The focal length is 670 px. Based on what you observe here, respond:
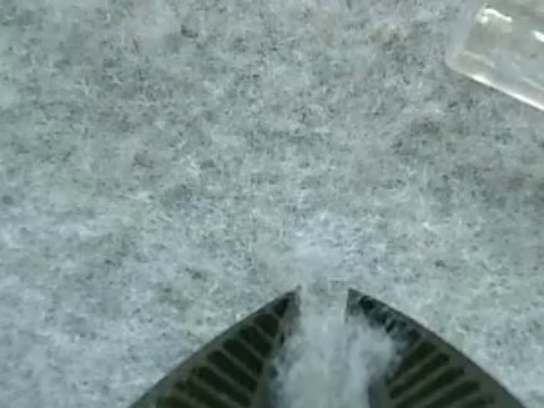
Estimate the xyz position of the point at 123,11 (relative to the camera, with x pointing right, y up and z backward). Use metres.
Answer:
(-0.031, 0.041, -0.145)

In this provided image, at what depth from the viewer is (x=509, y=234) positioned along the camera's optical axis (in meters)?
0.130

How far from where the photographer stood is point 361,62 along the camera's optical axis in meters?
0.137

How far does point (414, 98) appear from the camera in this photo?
13.5cm

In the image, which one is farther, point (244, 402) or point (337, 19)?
point (337, 19)

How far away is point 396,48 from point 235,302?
62 mm

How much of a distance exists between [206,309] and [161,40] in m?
0.057

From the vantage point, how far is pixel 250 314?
136 mm

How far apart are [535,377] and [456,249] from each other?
2.9cm

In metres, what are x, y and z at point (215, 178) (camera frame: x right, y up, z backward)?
(-0.012, 0.005, -0.139)

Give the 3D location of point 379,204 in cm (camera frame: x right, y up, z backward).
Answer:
(2.2, 0.0, -13.4)

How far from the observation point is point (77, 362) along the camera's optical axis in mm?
140

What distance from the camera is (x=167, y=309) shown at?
0.454ft

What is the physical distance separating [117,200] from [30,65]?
34mm

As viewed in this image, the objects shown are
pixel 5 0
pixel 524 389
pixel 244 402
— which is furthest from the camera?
pixel 5 0

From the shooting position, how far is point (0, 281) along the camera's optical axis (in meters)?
0.144

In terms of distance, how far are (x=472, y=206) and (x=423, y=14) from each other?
0.135ft

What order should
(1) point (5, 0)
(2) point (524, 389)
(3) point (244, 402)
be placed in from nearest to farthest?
(3) point (244, 402) → (2) point (524, 389) → (1) point (5, 0)

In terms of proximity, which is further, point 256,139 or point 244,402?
point 256,139

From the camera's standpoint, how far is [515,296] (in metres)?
0.128

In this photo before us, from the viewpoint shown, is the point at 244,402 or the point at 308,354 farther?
the point at 308,354

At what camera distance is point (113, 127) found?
0.470ft

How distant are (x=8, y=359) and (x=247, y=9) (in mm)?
87
